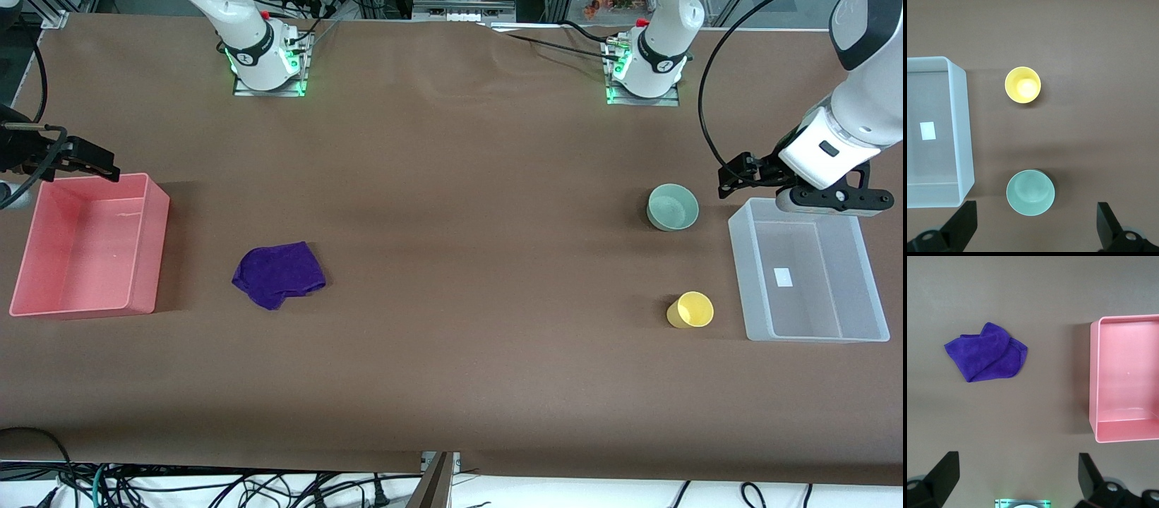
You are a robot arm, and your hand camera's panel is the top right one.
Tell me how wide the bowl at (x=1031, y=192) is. 12.3 centimetres.
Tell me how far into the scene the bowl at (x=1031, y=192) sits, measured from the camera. 55.0 centimetres.
